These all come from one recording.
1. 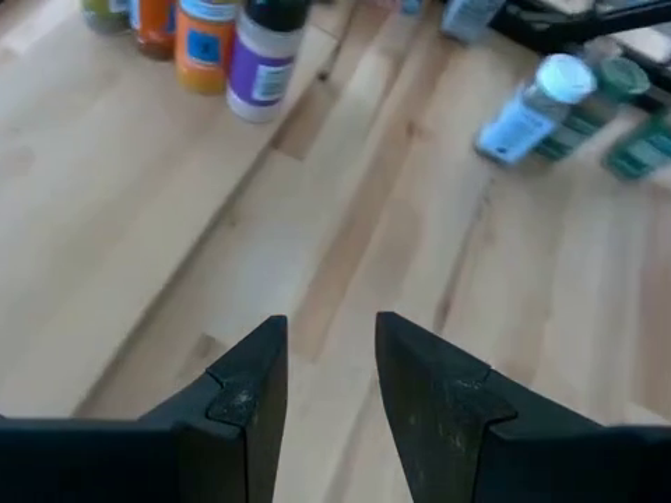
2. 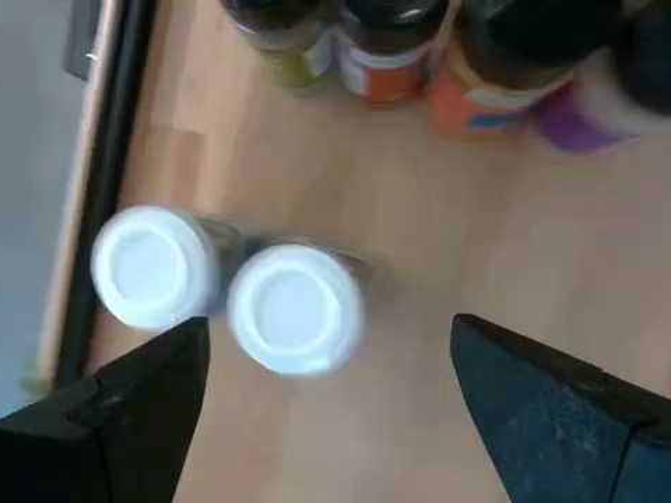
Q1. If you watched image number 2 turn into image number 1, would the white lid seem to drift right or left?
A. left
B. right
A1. B

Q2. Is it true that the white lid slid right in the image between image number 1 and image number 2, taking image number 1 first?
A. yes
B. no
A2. B

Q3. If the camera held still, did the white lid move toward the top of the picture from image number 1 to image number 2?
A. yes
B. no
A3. B

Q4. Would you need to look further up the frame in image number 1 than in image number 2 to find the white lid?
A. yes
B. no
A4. A

